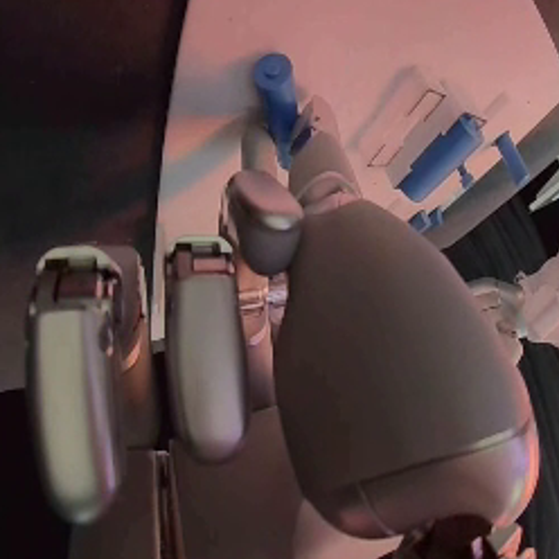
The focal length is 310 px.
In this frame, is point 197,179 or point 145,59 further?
point 197,179

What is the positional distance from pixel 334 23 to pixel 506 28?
0.113 meters

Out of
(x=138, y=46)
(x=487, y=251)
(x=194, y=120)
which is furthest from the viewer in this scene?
(x=487, y=251)

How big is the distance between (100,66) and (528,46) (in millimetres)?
238

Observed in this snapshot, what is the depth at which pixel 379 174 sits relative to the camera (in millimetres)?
206

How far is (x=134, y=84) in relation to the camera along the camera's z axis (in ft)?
0.296

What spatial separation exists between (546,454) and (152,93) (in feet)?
6.502

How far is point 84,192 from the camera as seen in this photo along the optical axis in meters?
0.119

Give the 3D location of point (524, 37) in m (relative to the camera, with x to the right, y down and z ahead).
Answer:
(0.149, -0.117, 0.121)

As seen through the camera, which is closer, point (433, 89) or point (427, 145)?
point (433, 89)

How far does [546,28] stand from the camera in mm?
119

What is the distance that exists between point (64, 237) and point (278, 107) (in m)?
0.119

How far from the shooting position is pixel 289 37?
0.091 metres

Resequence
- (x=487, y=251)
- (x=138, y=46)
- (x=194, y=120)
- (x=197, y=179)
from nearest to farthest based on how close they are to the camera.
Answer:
1. (x=138, y=46)
2. (x=194, y=120)
3. (x=197, y=179)
4. (x=487, y=251)

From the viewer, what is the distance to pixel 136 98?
95 mm

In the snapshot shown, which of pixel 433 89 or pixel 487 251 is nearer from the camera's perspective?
pixel 433 89

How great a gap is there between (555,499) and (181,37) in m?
2.101

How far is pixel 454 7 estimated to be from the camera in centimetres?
9.6

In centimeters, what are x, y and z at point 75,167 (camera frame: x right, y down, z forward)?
(-8.4, -3.3, 10.7)

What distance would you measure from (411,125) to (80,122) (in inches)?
6.05

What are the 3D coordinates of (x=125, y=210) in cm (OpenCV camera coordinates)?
(-7.7, -2.5, 14.1)

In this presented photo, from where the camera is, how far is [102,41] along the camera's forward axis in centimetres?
7.3

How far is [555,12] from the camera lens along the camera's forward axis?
107mm
